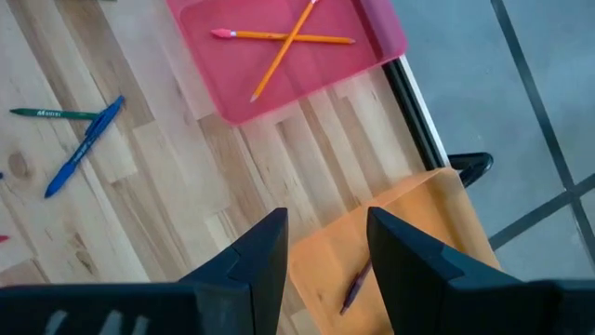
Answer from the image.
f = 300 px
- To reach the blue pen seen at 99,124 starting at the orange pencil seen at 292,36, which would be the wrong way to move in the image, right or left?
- Right
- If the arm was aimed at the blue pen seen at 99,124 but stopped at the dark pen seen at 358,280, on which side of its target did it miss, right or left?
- Right
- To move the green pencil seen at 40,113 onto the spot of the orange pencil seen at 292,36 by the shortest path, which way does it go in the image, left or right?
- Right
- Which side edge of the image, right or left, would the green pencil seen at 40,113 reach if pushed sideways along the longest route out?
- Right
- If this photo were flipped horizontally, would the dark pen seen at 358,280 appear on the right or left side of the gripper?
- Left
